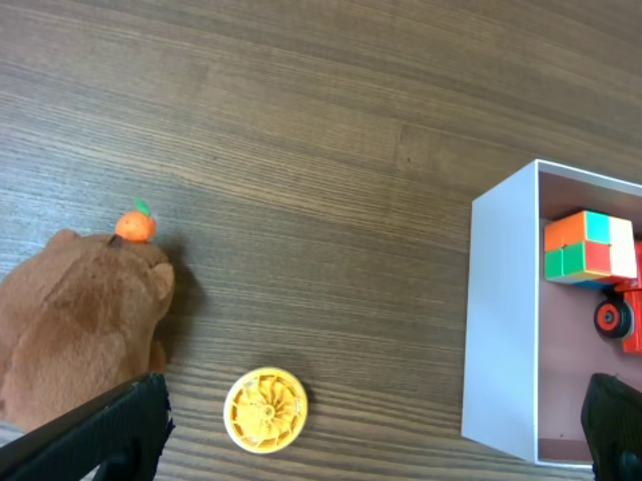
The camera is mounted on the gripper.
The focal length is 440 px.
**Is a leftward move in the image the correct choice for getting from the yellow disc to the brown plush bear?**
yes

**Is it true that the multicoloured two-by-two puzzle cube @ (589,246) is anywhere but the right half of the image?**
no

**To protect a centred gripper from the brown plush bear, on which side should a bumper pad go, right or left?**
left

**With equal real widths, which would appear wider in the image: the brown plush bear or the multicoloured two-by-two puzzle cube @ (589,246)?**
the brown plush bear

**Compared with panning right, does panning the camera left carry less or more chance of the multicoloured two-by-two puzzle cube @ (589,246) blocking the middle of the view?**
less

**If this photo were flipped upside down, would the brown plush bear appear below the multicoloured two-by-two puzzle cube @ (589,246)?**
no

